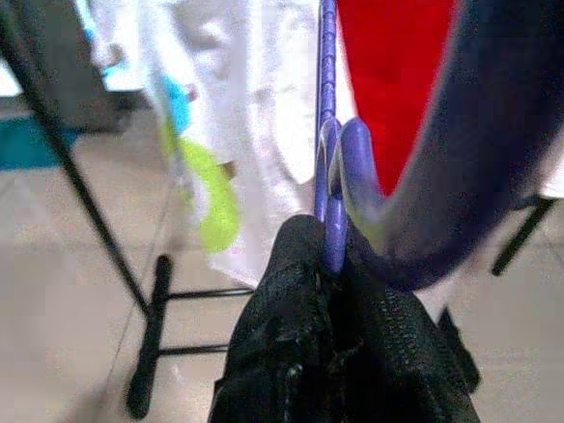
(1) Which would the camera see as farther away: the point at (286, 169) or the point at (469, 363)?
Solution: point at (469, 363)
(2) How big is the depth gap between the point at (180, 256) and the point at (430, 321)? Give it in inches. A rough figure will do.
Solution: 38
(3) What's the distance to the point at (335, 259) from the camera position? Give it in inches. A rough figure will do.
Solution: 3
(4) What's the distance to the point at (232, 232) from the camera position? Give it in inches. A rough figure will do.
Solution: 26
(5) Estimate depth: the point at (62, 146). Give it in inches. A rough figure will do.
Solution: 22
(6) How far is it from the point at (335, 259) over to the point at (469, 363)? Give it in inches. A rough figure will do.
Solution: 35
